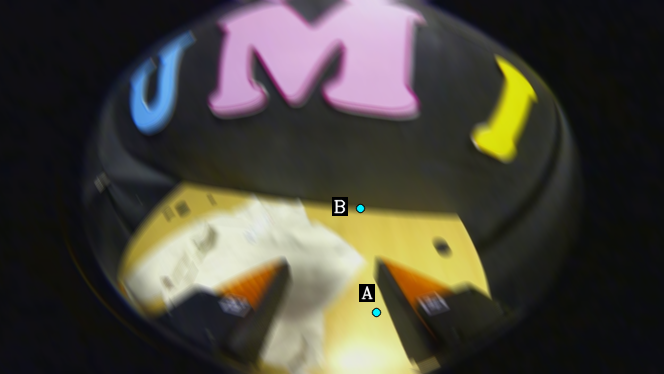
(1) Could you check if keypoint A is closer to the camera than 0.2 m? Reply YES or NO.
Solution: NO.
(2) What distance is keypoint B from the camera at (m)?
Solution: Approx. 0.481 m.
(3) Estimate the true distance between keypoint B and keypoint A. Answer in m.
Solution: Approx. 0.321 m.
